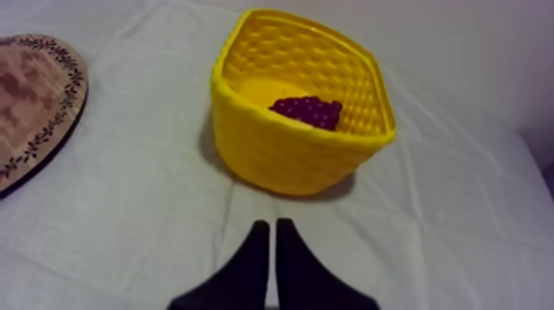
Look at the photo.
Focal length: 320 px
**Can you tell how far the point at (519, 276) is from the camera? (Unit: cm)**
36.7 cm.

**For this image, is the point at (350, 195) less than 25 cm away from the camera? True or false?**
False.

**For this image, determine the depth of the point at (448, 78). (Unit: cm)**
65.0 cm.

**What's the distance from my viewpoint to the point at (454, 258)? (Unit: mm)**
352 mm.

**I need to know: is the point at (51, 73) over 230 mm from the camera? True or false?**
True.

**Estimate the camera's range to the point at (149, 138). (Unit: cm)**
32.3 cm.

